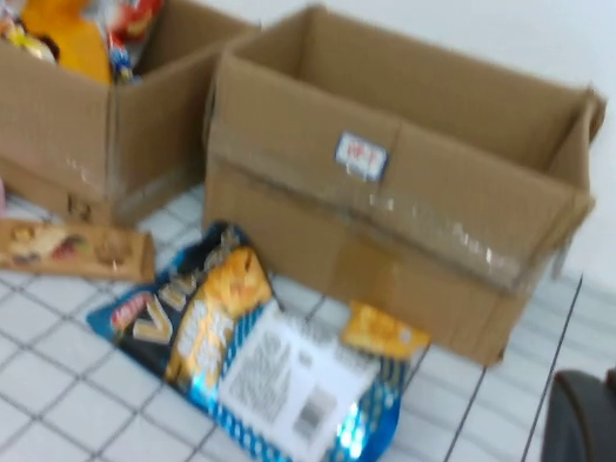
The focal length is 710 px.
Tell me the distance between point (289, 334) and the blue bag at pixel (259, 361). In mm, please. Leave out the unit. 28
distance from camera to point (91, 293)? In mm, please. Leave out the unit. 567
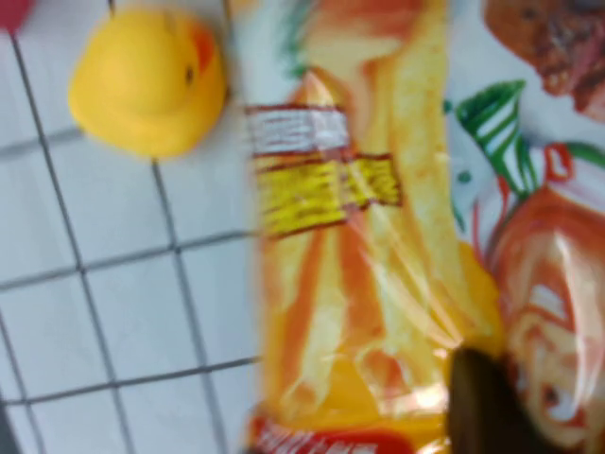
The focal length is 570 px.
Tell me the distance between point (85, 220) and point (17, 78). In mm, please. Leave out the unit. 66
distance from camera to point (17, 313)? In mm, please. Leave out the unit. 263
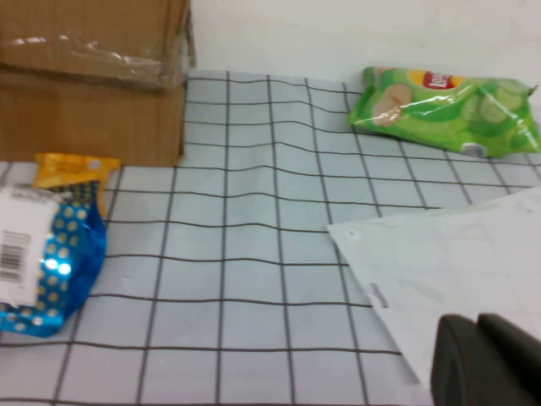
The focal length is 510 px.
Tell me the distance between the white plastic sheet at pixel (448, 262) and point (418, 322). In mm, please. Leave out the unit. 78
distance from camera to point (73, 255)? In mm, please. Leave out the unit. 334
